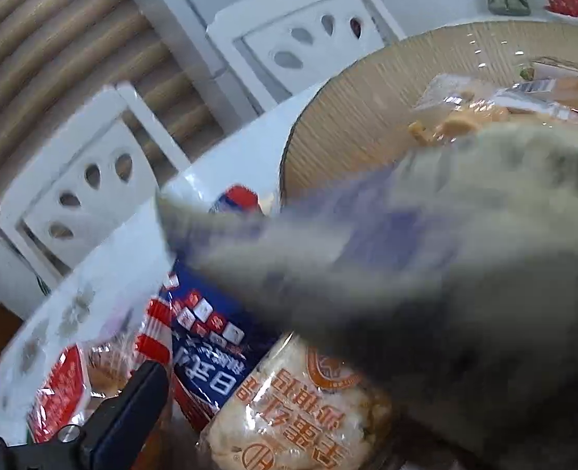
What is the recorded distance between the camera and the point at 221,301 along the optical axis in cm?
13.2

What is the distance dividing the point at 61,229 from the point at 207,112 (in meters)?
1.140

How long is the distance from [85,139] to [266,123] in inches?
13.32

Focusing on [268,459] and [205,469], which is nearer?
[268,459]

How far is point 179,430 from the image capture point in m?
0.133

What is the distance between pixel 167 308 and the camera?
12.7 cm

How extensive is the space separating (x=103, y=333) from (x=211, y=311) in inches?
7.14

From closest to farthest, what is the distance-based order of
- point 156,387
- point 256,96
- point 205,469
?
point 156,387 → point 205,469 → point 256,96

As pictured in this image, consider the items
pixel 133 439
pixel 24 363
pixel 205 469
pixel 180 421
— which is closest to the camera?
pixel 133 439

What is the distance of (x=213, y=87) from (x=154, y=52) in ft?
1.881

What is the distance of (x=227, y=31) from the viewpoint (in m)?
0.462

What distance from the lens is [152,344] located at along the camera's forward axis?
11.3 cm

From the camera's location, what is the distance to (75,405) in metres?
0.090

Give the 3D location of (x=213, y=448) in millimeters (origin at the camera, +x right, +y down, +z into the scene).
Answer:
(-24, 66, 83)

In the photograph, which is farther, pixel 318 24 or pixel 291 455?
pixel 318 24

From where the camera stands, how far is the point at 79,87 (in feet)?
3.709

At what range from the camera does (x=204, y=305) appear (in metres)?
0.133

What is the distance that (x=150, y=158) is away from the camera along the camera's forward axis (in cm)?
54.4

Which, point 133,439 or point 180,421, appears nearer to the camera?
point 133,439

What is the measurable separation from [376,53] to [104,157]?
50.4cm

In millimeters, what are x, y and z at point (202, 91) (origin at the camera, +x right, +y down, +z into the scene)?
(-365, -620, 1239)

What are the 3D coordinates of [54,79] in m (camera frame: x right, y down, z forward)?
(-1.057, -0.751, 1.046)
